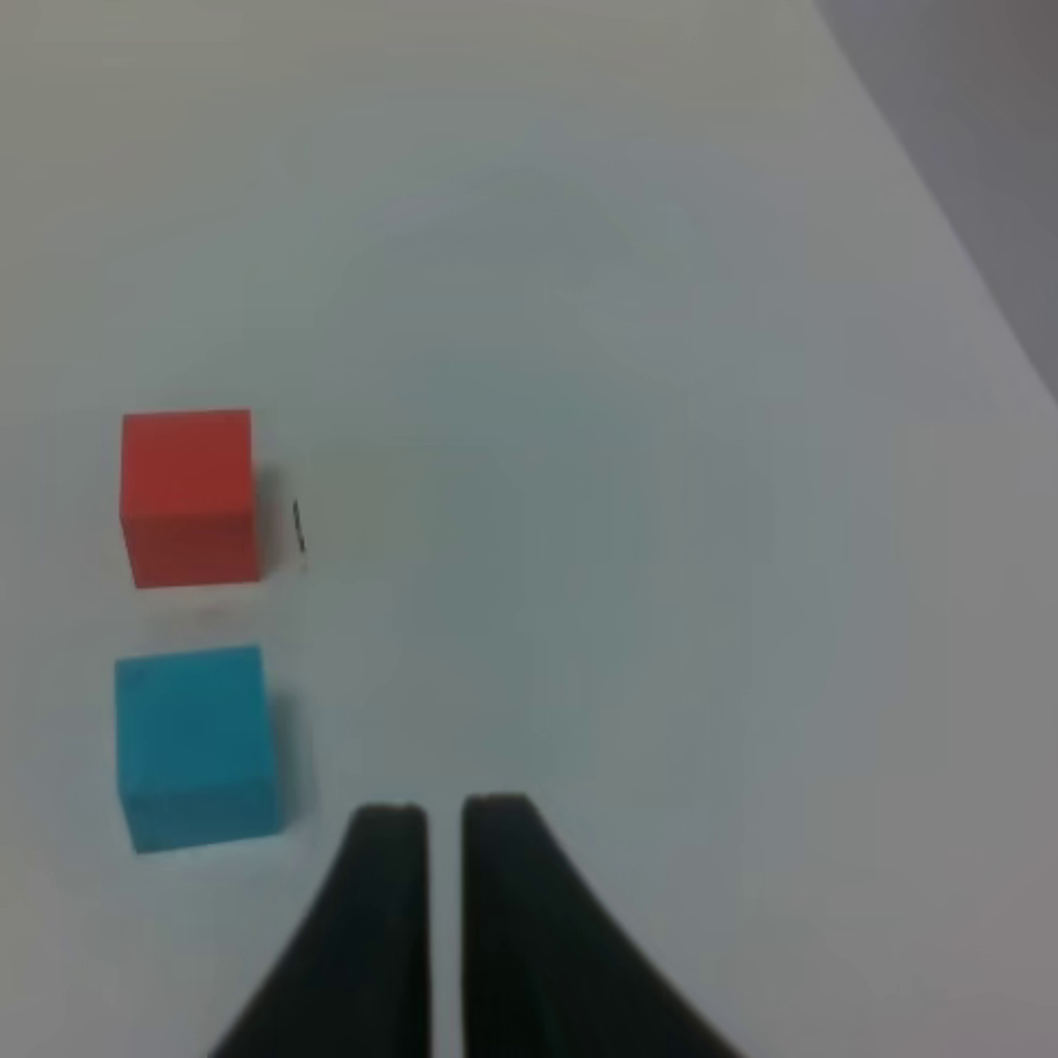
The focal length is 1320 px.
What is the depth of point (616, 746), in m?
0.385
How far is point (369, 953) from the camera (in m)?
0.089
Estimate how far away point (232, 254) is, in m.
0.516
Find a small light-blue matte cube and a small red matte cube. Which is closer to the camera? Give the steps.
Small light-blue matte cube: at (197, 748), depth ≈ 34.6 cm
Small red matte cube: at (190, 497), depth ≈ 39.1 cm
Comparison: 34.6 < 39.1
Closer to the camera: small light-blue matte cube
